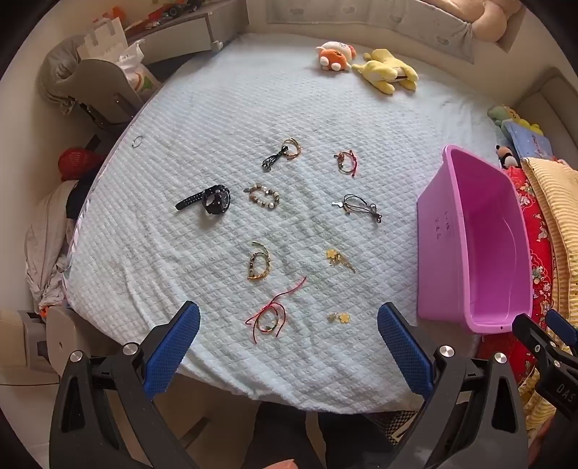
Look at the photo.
Tell me the distance from the viewpoint to the point at (185, 203).
A: 970 mm B: 480 mm
B

What's the z-distance of the point at (143, 256) from the camera?
A: 263 mm B: 449 mm C: 766 mm D: 154 mm
B

From the camera's point of view, is the point at (139, 266) or the point at (250, 383) farther away?
A: the point at (139, 266) B: the point at (250, 383)
A

Looking at this photo, what's the depth of the point at (393, 367)?
A: 103 mm B: 707 mm C: 371 mm D: 195 mm
C

What is the distance between the camera and the point at (449, 181)?
A: 174 mm B: 99 mm C: 538 mm D: 306 mm
D

Range to the point at (277, 315)?
A: 198 mm B: 96 mm C: 408 mm
C

